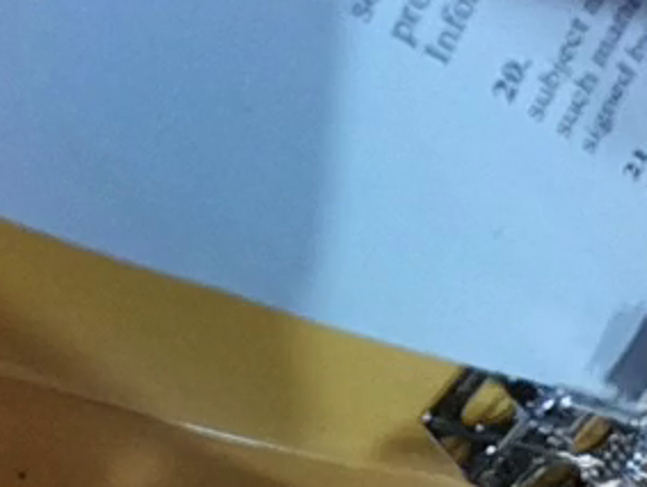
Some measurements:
How much distance lies between the surface at (x=163, y=376) and the surface at (x=428, y=266), point to point? Round it. Say it as you would aloud.
=> three centimetres
From this vantage point, how far off is the surface at (x=561, y=270)? Round it. Say it as you would aloud.
=> nine centimetres
please estimate depth for the surface at (x=74, y=478)
Round it. Say it as you would aloud.
=> eight centimetres
What's the z-distance of the surface at (x=163, y=376) from the camera? Round it. Say it as you would aloud.
=> eight centimetres
The surface at (x=211, y=369) is less than 4 centimetres from camera, true? Answer yes or no.
=> no
Depth reading at the surface at (x=428, y=266)? Round it. Say it as you would aloud.
=> eight centimetres
